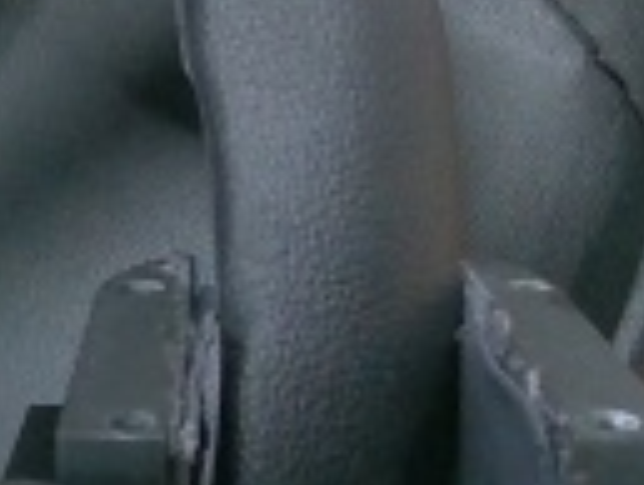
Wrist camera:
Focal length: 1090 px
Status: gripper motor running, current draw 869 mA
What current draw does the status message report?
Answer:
The status message reports a current draw of 869 mA.
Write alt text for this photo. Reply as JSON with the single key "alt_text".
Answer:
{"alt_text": "Close-up of a dark, pebbly-textured curved band between two grey gripper fingers"}
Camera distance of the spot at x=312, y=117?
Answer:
It's roughly 9.0 cm from the lens.
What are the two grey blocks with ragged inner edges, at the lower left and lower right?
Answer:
Likely the gripper's fingers
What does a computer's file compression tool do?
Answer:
It makes files take up less storage space by encoding their data more efficiently.
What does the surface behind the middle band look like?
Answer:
Dull grey and blurry
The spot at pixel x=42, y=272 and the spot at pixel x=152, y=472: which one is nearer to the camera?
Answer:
The closer one is the spot at pixel x=152, y=472.
